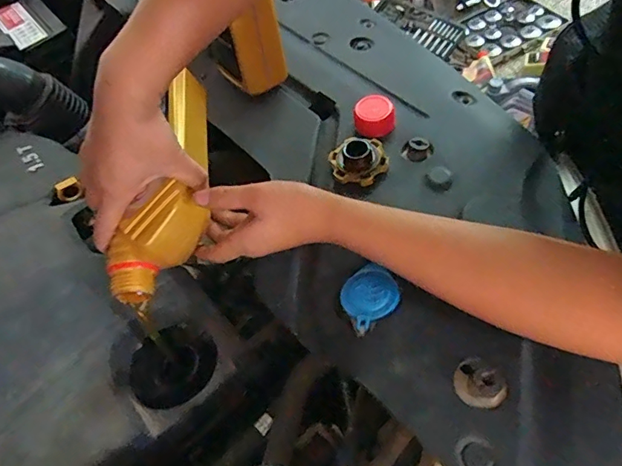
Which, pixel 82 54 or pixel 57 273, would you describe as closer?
pixel 57 273

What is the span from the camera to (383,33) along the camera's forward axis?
0.656m

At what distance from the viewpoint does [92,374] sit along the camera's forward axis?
0.483m

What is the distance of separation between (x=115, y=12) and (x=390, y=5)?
62.70 inches

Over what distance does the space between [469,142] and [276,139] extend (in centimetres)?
22.1

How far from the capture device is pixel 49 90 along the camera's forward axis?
0.754 metres

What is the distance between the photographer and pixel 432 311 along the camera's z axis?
0.383 meters

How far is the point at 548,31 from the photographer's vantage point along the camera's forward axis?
1.951m

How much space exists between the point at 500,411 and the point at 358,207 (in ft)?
0.631

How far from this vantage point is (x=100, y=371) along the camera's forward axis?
484mm

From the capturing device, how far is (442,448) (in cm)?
32.2

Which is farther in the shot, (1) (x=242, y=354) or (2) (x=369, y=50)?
(2) (x=369, y=50)

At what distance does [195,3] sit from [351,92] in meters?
0.252

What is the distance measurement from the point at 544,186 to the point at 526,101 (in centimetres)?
112.2

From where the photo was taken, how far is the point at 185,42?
37.8 centimetres

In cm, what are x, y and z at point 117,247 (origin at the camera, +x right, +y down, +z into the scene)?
(-18.3, 1.4, 44.3)

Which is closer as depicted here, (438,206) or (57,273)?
(438,206)

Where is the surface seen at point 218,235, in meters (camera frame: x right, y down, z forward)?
(-0.095, 0.002, 0.477)

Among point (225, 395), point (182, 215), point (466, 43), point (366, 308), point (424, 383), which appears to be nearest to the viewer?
point (424, 383)

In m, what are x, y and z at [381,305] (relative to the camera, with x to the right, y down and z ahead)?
(0.060, 0.062, 0.392)

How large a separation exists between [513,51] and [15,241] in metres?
1.981

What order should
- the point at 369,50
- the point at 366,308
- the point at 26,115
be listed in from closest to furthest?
the point at 366,308 < the point at 369,50 < the point at 26,115

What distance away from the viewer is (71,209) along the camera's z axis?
58.8 cm
